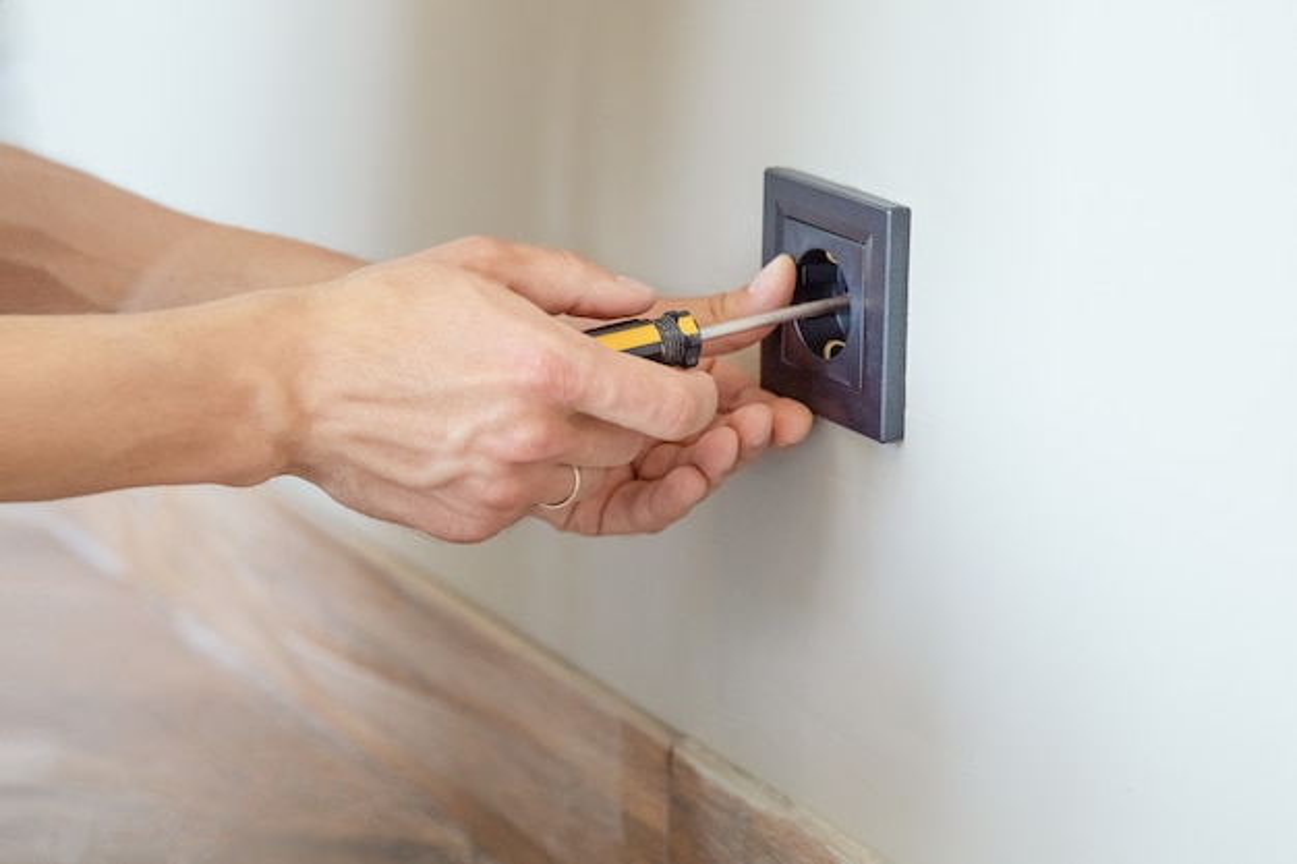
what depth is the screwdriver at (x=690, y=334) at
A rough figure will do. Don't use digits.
Nine hundred seventy millimetres.
